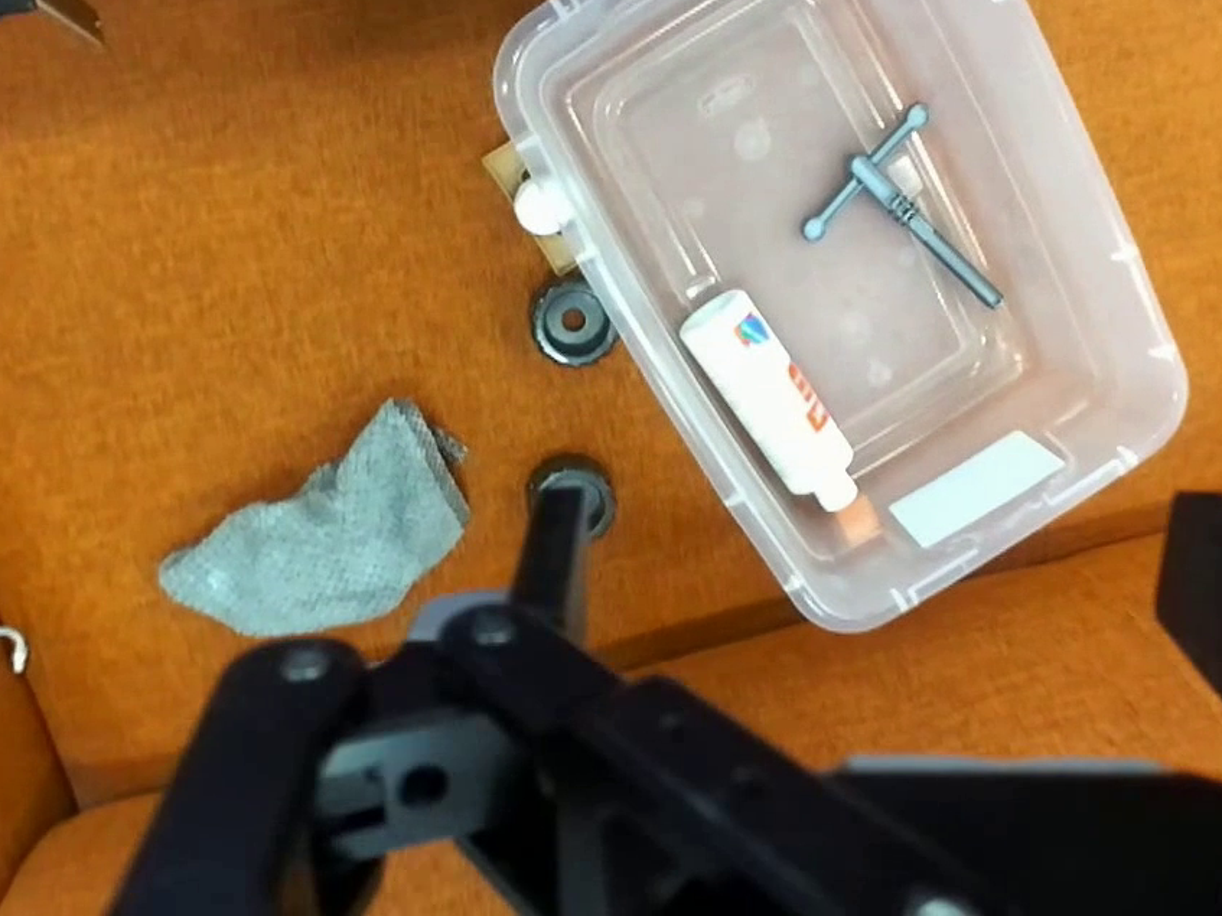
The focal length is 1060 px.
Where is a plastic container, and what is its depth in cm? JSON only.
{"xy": [1029, 153], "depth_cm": 62.8}
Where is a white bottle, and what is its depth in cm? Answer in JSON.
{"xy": [763, 388], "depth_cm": 67.2}
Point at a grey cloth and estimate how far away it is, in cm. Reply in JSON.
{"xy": [332, 534], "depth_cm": 66.4}
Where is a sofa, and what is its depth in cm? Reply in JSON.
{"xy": [238, 238], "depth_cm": 65.1}
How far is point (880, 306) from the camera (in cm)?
73.3
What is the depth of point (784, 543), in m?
0.626
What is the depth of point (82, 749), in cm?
68.7
